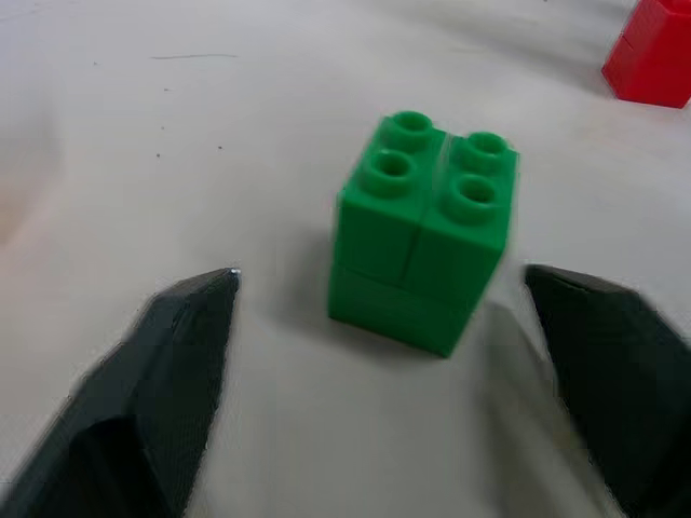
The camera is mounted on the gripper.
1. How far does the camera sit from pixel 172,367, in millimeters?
63mm from the camera.
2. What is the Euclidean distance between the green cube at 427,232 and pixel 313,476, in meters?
Around 0.055m, point to point.
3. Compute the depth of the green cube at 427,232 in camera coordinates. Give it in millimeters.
82mm.
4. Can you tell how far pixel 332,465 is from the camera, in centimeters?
It's 8.8cm away.
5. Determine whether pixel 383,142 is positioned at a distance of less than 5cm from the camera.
no
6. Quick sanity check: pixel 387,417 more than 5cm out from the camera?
yes
